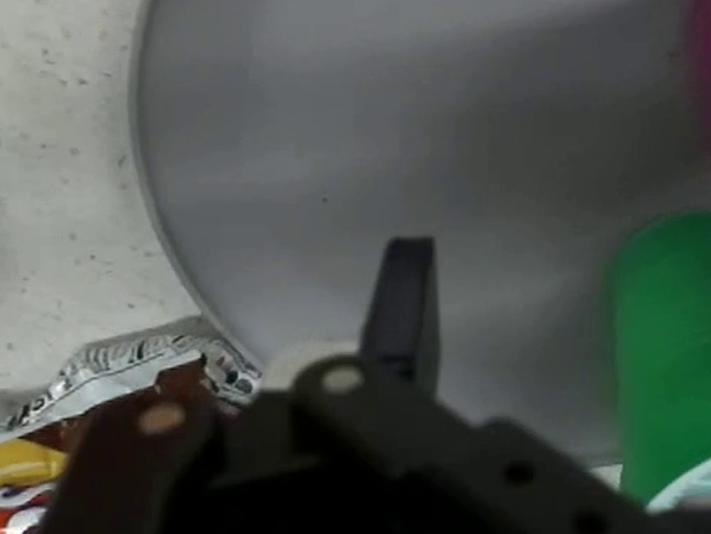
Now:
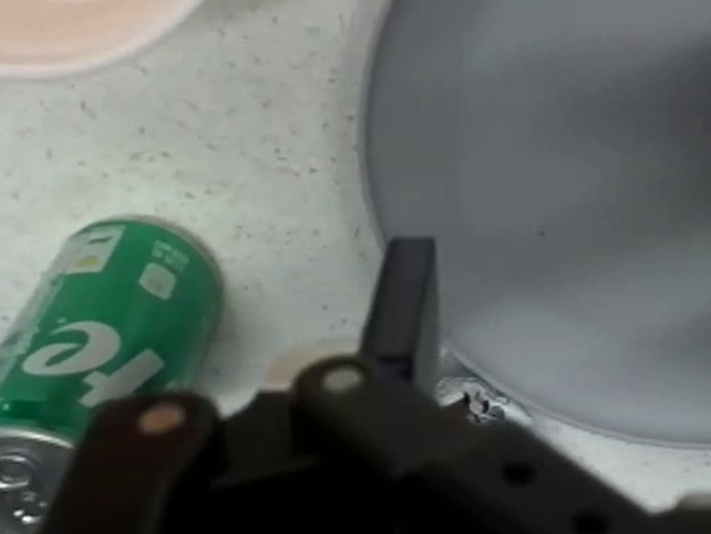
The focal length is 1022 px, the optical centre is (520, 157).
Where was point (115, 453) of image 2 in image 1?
on the gripper
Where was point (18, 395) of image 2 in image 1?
out of view
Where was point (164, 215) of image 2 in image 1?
out of view
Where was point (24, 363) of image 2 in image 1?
out of view
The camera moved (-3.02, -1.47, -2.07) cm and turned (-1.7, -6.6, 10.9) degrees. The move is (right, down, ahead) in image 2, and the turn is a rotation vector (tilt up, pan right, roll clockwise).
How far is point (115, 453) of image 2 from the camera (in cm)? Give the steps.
In image 1: it moves with the camera, so can't triangulate
Depth ~ 10.1 cm
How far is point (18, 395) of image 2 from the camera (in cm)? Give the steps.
In image 1: out of view, so can't triangulate
Depth ~ 27.2 cm
